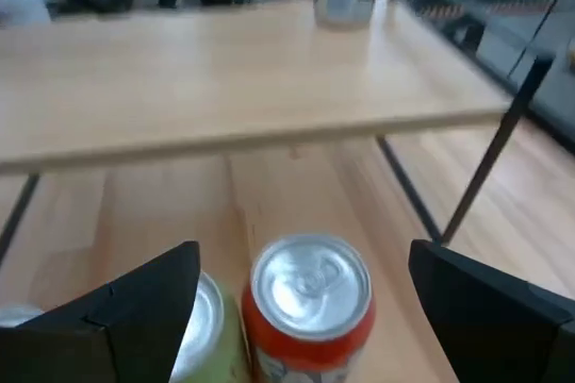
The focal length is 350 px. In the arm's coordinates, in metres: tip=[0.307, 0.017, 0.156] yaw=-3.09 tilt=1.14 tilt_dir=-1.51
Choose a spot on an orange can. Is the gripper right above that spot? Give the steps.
Orange can: pixel (308, 310)
Where the gripper would land: (303, 324)
Offset right in the image ~ 0.002 m
Offset up in the image ~ 0.006 m
Image right, in the arm's axes = (cos(yaw), sin(yaw)) = (cos(-3.09), sin(-3.09)) = (-0.999, -0.052)
Image up, in the arm's axes = (-sin(yaw), cos(yaw)) = (0.052, -0.999)
Move = offset right * image right + offset up * image up = 0.002 * (-0.999, -0.052) + 0.006 * (0.052, -0.999) = (-0.002, -0.006) m
New position = tip + move = (0.307, 0.017) + (-0.002, -0.006) = (0.305, 0.011) m
Distance to move = sqrt((-0.002)**2 + (-0.006)**2) = 0.006 m
Lined up (within 0.02 m)? 0.006 < 0.02, so yes
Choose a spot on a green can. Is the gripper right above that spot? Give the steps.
Green can: pixel (211, 362)
Where the gripper would land: (303, 324)
Offset right in the image ~ -0.039 m
Offset up in the image ~ -0.013 m
Image right, in the arm's axes = (cos(yaw), sin(yaw)) = (cos(-3.09), sin(-3.09)) = (-0.999, -0.052)
Image up, in the arm's axes = (-sin(yaw), cos(yaw)) = (0.052, -0.999)
Move = offset right * image right + offset up * image up = -0.039 * (-0.999, -0.052) + (-0.013) * (0.052, -0.999) = (0.038, 0.015) m
New position = tip + move = (0.307, 0.017) + (0.038, 0.015) = (0.345, 0.032) m
Distance to move = sqrt(0.038**2 + 0.015**2) = 0.041 m
Lined up (within 0.02 m)? 0.041 >= 0.02, so no
